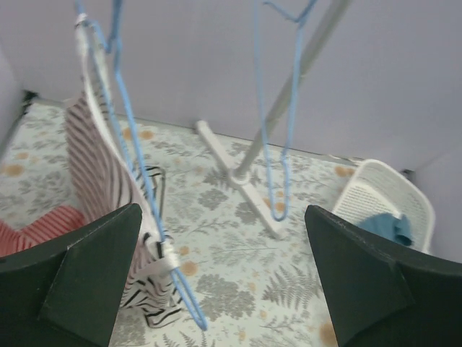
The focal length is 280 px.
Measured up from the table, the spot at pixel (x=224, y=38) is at 27.0 centimeters.
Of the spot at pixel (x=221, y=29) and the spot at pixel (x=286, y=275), the spot at pixel (x=286, y=275) is lower.
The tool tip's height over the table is 47.5 centimeters.
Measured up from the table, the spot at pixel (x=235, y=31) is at 29.0 centimeters.
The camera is 60.8 centimeters above the table.
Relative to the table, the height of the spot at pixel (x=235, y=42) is 26.8 centimeters.
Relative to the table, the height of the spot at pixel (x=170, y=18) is 27.9 centimeters.
